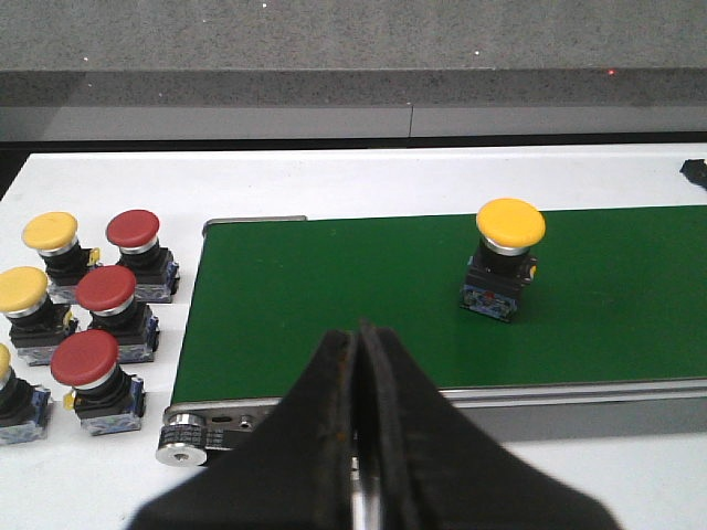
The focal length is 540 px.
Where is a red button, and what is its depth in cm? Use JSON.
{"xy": [86, 356], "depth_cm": 32.7}
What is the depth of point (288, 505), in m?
0.058
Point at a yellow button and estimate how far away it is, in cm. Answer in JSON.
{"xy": [509, 221], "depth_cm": 31.0}
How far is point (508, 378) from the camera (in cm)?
32.2
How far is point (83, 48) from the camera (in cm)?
55.9
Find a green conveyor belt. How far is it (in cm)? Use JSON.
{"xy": [614, 306], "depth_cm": 35.8}
